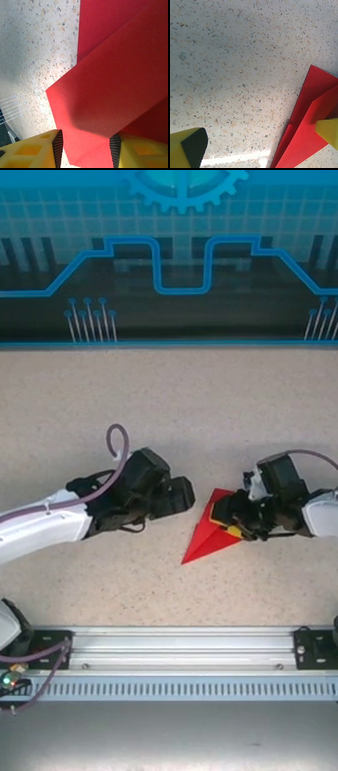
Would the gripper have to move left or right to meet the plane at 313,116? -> Right.
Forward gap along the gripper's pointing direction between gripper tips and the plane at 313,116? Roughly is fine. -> 88 mm.
